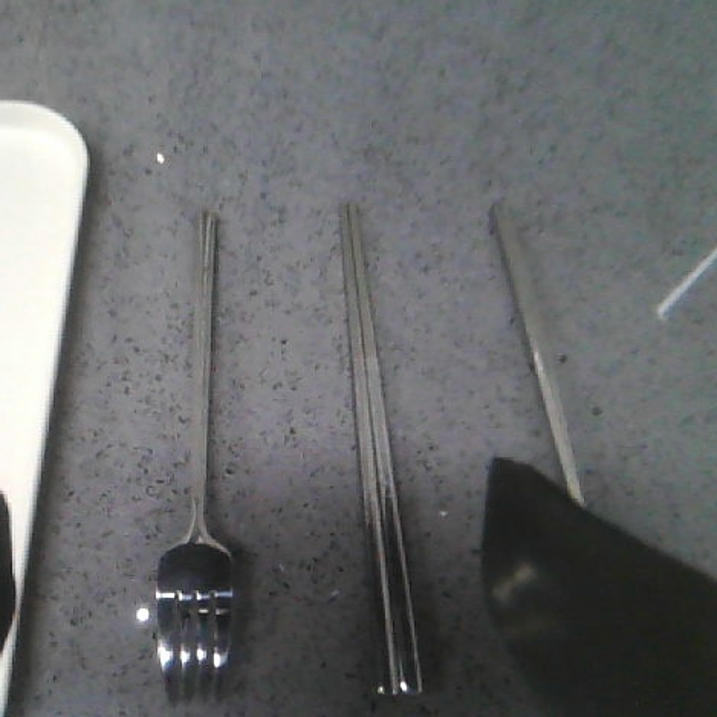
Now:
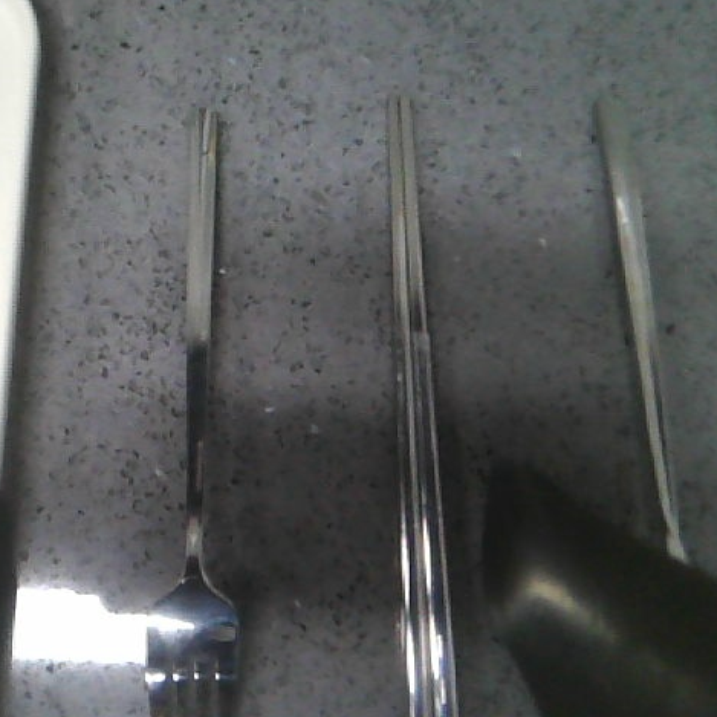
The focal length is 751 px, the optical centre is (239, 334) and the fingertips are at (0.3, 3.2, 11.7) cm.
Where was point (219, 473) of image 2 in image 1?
[216, 465]
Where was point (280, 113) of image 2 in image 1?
[261, 215]
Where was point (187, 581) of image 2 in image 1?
[191, 539]
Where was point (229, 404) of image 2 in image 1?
[224, 413]
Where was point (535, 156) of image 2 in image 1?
[450, 243]
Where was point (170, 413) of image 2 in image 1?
[177, 420]
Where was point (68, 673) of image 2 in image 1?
[88, 625]
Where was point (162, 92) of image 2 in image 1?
[175, 201]
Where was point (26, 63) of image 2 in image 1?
[78, 179]
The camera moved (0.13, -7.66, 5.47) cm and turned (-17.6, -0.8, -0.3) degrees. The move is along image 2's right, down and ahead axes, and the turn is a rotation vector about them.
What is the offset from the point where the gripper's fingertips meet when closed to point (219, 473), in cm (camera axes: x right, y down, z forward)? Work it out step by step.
Same point in image 1: (216, 465)
Lens distortion: small
With the camera's turn undone = (216, 465) rotated by (17.6, 0.8, 0.3) degrees = (227, 232)
Parallax in y = 232 - 473 = -241 px
Pixels from centre = 232 - 334 = -102 px
Depth = (focal length × move down - pixels from centre × move ahead) / parallax = (751 × (-7.66) - (-102) × 5.47) / (-241) = (-5752.66 - (-557.94)) / (-241) = -5194.72 / (-241) = 21.6 cm
Right of the camera = (x - centre x) × depth / focal length = (219 - 239) × 21.6 / 751 = -0.6 cm
Down from the camera = (y - centre y) × depth / focal length = (473 - 334) × 21.6 / 751 = 4.0 cm
Offset = (right, down, depth) - fingertips = (-0.6, 4.0, 21.6) - (0.3, 3.2, 11.7) = (-0.9, 0.8, 9.9) cm
Would closing now pinch that exact spot? no
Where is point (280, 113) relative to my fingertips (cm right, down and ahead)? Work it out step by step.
Same point in image 1: (261, 215)
Lens distortion: small
With the camera's turn undone = (261, 215) rotated by (17.6, 0.8, 0.3) degrees = (276, -42)
Parallax in y = -42 - 113 = -155 px
Pixels from centre = -42 - 334 = -376 px
Depth = (focal length × move down - pixels from centre × move ahead) / parallax = (751 × (-7.66) - (-376) × 5.47) / (-155) = (-5752.66 - (-2056.72)) / (-155) = -3695.94 / (-155) = 23.8 cm
Right of the camera = (x - centre x) × depth / focal length = (280 - 239) × 23.8 / 751 = 1.3 cm
Down from the camera = (y - centre y) × depth / focal length = (113 - 334) × 23.8 / 751 = -7.0 cm
Offset = (right, down, depth) - fingertips = (1.3, -7.0, 23.8) - (0.3, 3.2, 11.7) = (1.0, -10.2, 12.1) cm
Would closing now pinch that exact spot? no
